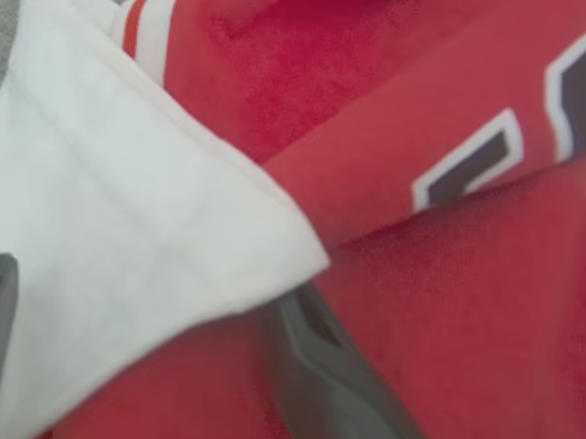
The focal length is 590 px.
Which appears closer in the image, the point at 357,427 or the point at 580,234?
the point at 357,427

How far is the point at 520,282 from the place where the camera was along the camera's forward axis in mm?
111

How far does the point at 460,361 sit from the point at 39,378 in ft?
0.237

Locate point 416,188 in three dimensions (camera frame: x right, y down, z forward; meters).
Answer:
(0.020, -0.005, 0.105)

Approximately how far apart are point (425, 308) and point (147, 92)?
6.9 cm

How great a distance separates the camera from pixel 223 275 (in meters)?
0.095

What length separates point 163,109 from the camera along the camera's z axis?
11.8cm

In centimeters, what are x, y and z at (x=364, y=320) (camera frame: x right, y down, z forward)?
(1.3, 1.9, 11.1)

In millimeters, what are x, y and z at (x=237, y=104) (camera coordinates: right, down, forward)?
(-12, -25, 128)

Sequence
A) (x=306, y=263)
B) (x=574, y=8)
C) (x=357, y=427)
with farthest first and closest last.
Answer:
1. (x=574, y=8)
2. (x=306, y=263)
3. (x=357, y=427)

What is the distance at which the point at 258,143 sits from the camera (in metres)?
0.125

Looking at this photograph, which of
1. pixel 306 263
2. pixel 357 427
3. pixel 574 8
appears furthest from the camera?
pixel 574 8

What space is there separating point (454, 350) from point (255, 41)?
75mm

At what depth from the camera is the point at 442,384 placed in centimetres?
10.5

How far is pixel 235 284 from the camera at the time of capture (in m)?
0.095

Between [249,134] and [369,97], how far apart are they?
2.5cm

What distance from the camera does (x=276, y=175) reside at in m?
0.108

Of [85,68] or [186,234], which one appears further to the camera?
[85,68]

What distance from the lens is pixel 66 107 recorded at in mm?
122

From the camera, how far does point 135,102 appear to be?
0.118 m

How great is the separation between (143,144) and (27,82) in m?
0.042

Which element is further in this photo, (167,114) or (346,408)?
(167,114)

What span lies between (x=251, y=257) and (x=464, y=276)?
40mm
